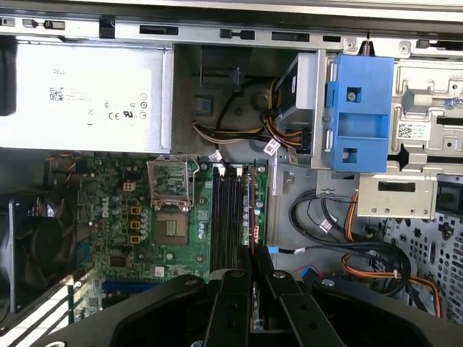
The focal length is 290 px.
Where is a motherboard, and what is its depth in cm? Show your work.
Pixel: (166, 217)
Endpoints: (90, 236), (264, 238)
Apparent span = sqrt((264 - 90)^2 + (238 - 236)^2) = 174 px
Real span: about 22.2 cm
Depth = focal length * real span / apparent span = 290 * 22.2 / 174 = 37.0 cm
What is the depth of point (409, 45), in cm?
20.3
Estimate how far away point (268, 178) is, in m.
0.367
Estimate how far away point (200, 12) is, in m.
0.191
